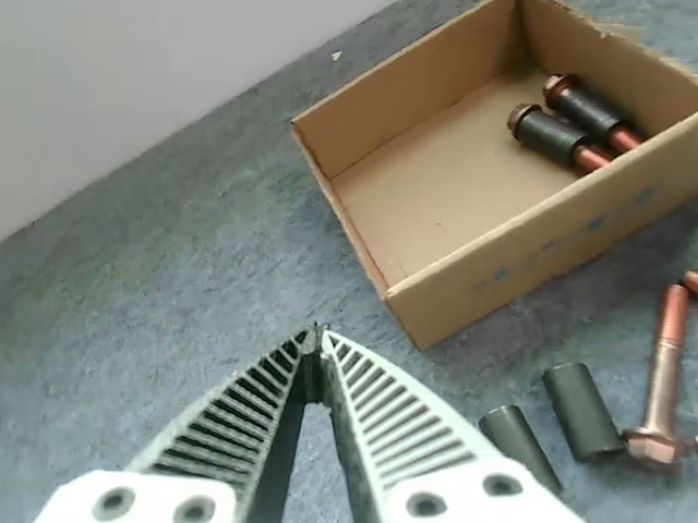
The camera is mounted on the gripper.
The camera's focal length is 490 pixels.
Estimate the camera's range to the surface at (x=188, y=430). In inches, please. 3.5
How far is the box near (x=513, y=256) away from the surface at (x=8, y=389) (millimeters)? 362
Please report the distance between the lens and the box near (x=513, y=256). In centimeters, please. 20.3
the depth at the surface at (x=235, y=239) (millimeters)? 341
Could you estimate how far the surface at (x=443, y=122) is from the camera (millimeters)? 315
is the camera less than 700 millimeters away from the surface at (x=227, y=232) Yes.
